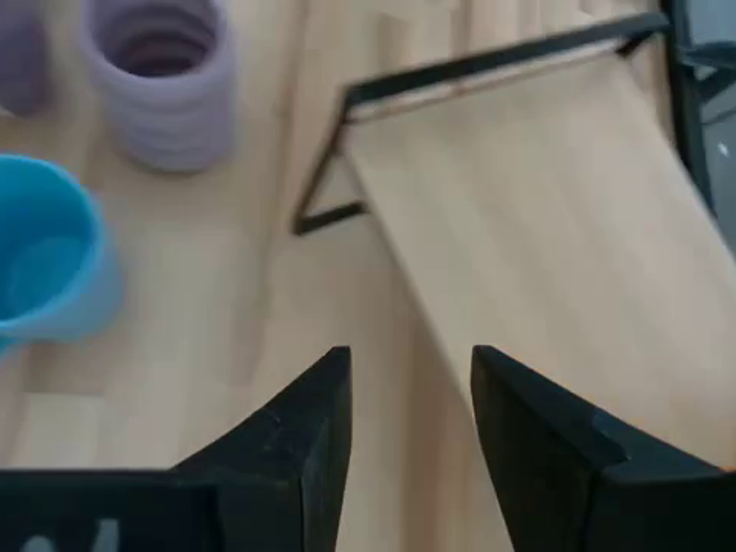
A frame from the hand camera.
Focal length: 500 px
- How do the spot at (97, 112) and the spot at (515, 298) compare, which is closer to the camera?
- the spot at (515, 298)
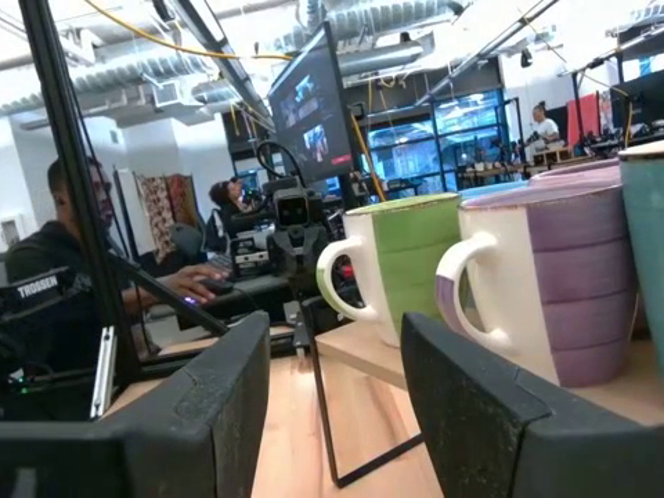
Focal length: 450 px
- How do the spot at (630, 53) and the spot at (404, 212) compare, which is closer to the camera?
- the spot at (404, 212)
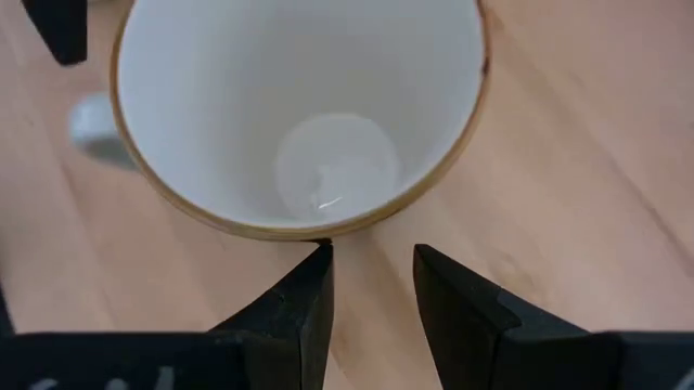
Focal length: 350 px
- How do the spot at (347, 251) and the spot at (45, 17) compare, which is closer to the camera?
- the spot at (45, 17)
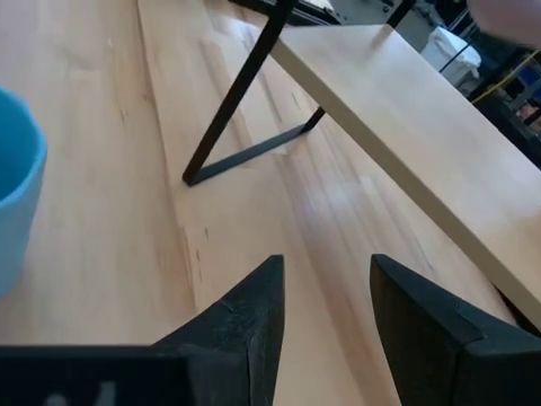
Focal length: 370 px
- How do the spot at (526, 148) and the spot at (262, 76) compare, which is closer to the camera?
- the spot at (262, 76)
